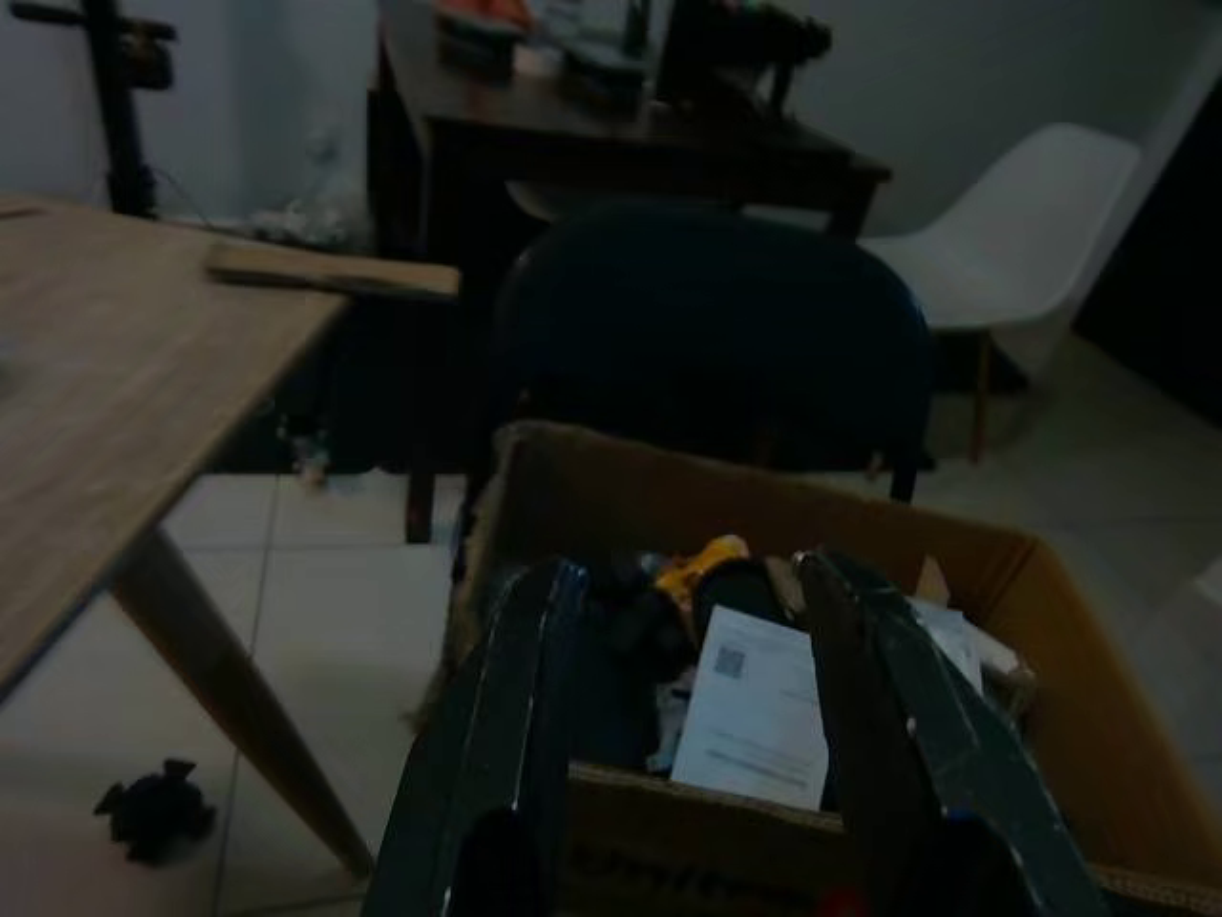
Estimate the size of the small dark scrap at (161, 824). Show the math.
Physical size ≈ 9.2 cm
Opposite edges: (139, 778), (177, 856)
Size in pixels = √((177 − 139)² + (856 − 778)²) = 87 px
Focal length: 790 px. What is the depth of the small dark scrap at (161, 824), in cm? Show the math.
Depth = focal length × physical size ÷ size in pixels = 790 × 9.2 ÷ 87 = 83.5 cm
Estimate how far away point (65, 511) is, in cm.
29.0
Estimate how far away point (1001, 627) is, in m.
0.675
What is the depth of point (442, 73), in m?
1.098
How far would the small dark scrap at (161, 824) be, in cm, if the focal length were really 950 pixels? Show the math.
Depth = focal length × physical size ÷ size in pixels = 950 × 9.2 ÷ 87 = 100.5 cm
